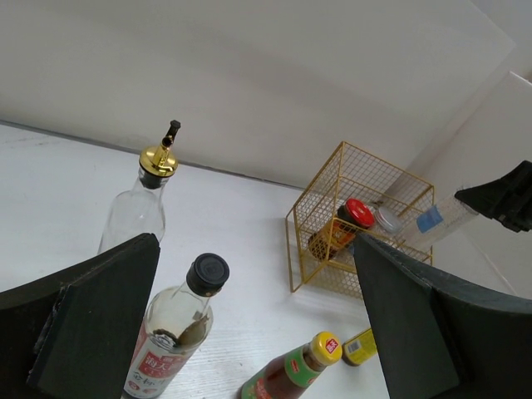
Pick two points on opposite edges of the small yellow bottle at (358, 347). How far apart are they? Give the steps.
Real size ≈ 4.1 cm
Opposite edges: (353, 338), (366, 360)
Apparent size = √((366 − 353)² + (360 − 338)²) = 26 px
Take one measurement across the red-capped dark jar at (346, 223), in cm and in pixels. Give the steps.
Real size ≈ 14.4 cm
Opposite edges: (313, 254), (366, 206)
Apparent size = √((366 − 313)² + (254 − 206)²) = 72 px
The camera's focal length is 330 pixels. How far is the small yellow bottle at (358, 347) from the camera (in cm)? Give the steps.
Distance from the camera = focal length × real size ÷ apparent size = 330 × 4.1 ÷ 26 = 52.0 cm
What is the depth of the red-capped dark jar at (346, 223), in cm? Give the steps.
Distance from the camera = focal length × real size ÷ apparent size = 330 × 14.4 ÷ 72 = 66.0 cm
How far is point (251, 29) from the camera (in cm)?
59.5
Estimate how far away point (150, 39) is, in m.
0.562
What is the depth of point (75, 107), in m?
0.611
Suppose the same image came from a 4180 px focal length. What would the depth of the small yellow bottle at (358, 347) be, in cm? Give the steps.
Distance from the camera = focal length × real size ÷ apparent size = 4180 × 4.1 ÷ 26 = 659.2 cm
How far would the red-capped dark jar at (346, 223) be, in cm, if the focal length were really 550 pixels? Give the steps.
Distance from the camera = focal length × real size ÷ apparent size = 550 × 14.4 ÷ 72 = 110.0 cm
